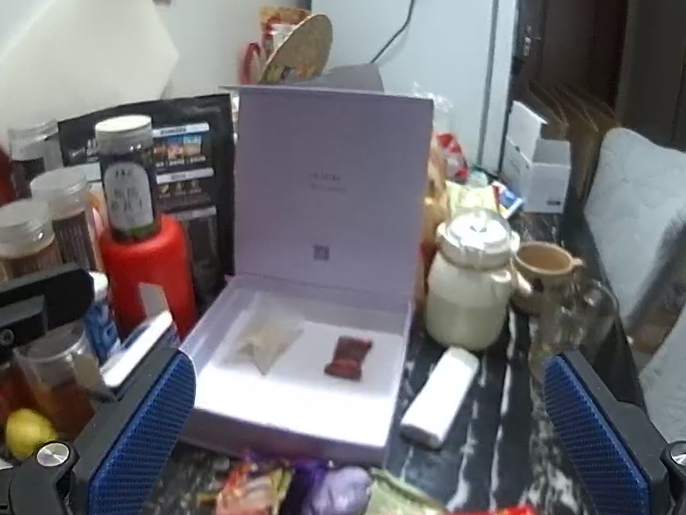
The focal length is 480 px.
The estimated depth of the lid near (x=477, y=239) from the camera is 49.6 cm.
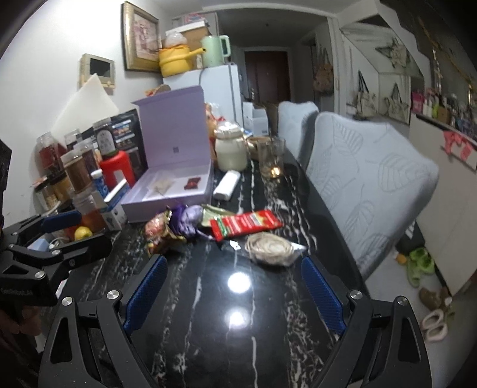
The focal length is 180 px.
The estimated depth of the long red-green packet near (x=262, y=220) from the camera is 36.9 cm.
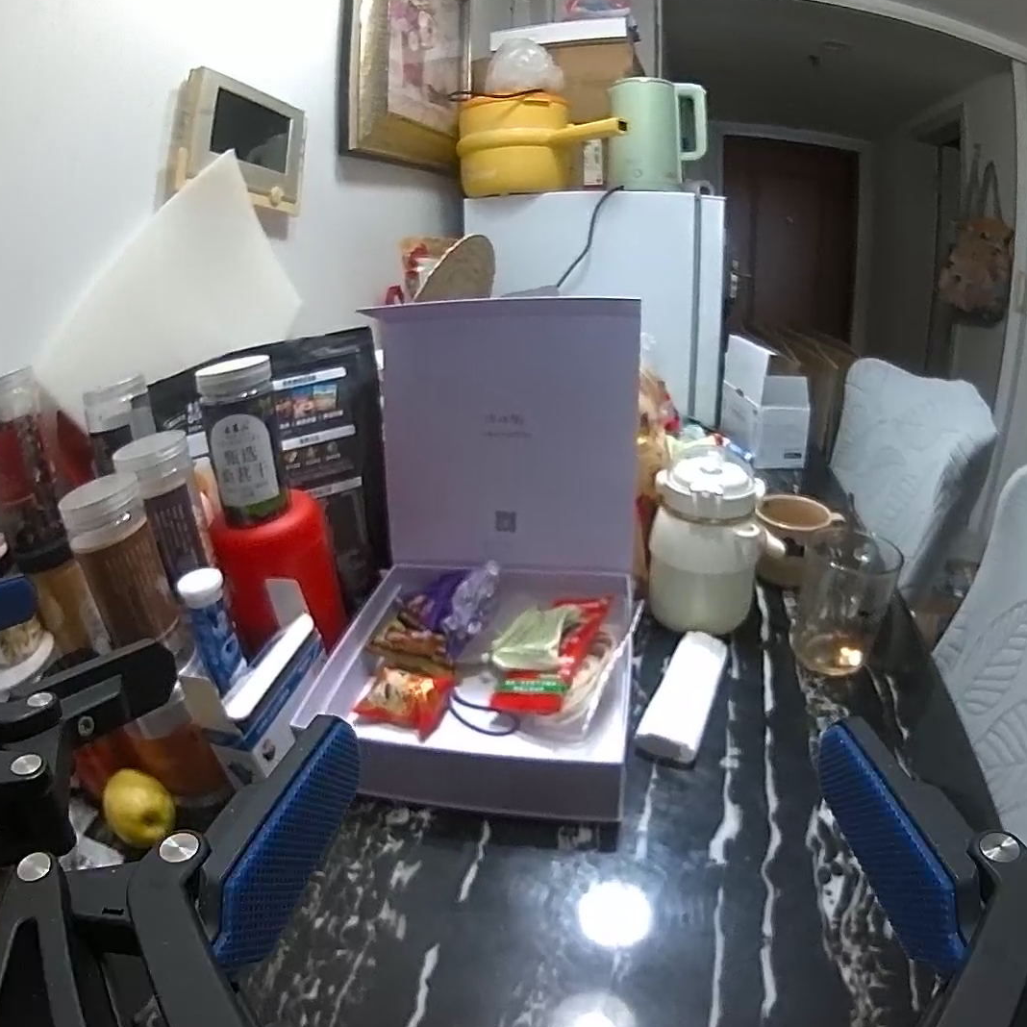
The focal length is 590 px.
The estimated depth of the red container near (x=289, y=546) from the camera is 40.0 cm.
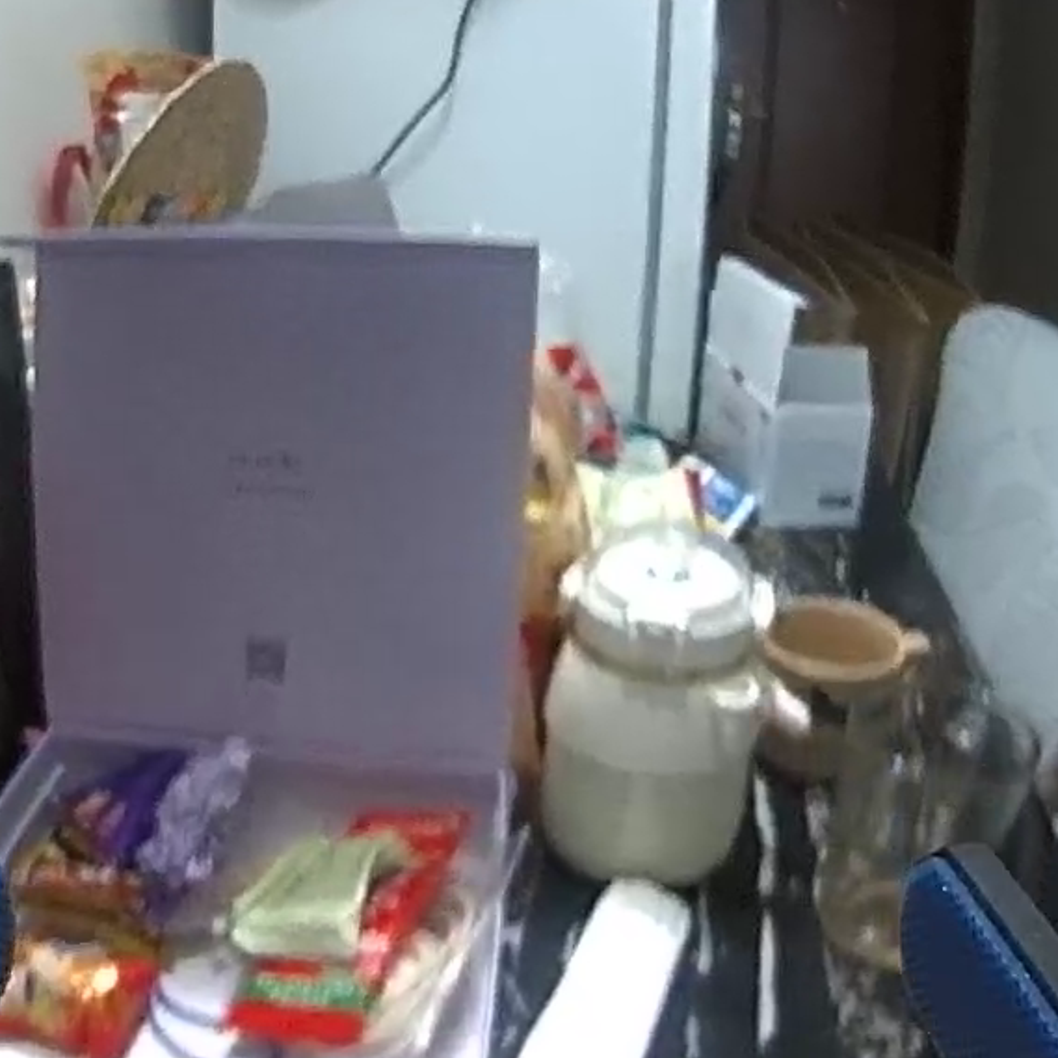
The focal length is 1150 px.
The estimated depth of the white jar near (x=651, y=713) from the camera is 46.7 cm.
